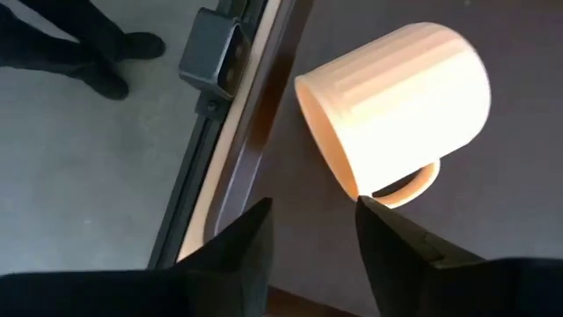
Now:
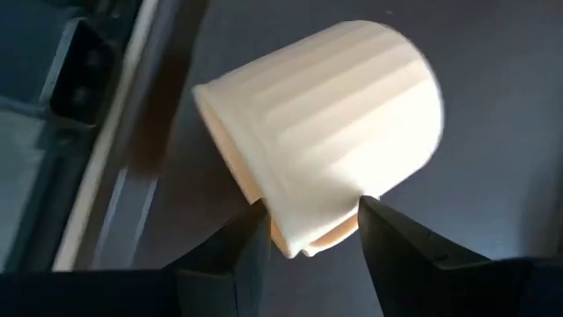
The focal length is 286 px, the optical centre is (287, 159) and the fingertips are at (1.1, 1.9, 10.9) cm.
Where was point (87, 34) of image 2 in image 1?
[238, 34]
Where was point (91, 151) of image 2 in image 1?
[227, 116]
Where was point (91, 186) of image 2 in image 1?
[225, 146]
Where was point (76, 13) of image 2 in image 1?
[235, 21]
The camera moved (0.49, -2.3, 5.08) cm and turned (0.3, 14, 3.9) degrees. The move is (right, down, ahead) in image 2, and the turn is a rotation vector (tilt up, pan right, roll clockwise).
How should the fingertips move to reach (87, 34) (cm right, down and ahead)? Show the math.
Same point in image 1: (238, 34)
Lens distortion: small
Without the rotation = (238, 34) rotated by (-0.3, -14, -3.9) degrees = (152, 32)
Shift in x = 152 - 87 = 65 px
Pixels from centre = 152 - 287 = -135 px
Depth = (focal length × move right - pixels from centre × move ahead) / shift = (286 × 0.49 - (-135) × 5.08) / 65 = (140.14 - (-685.8)) / 65 = 825.94 / 65 = 12.7 cm
Right of the camera ≈ -9.1 cm
Down from the camera ≈ -5.6 cm
Offset = (right, down, depth) - fingertips = (-9.1, -5.6, 12.7) - (1.1, 1.9, 10.9) = (-10.2, -7.5, 1.8) cm
Would the fingertips close on that exact spot? no
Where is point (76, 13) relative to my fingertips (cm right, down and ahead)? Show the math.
Same point in image 1: (235, 21)
Lens distortion: small
Without the rotation = (235, 21) rotated by (-0.3, -14, -3.9) degrees = (148, 18)
Shift in x = 148 - 76 = 72 px
Pixels from centre = 148 - 287 = -139 px
Depth = (focal length × move right - pixels from centre × move ahead) / shift = (286 × 0.49 - (-139) × 5.08) / 72 = (140.14 - (-706.12)) / 72 = 846.26 / 72 = 11.8 cm
Right of the camera ≈ -8.9 cm
Down from the camera ≈ -6.1 cm
Offset = (right, down, depth) - fingertips = (-8.9, -6.1, 11.8) - (1.1, 1.9, 10.9) = (-10.0, -8.0, 0.9) cm
Would the fingertips close on that exact spot? no
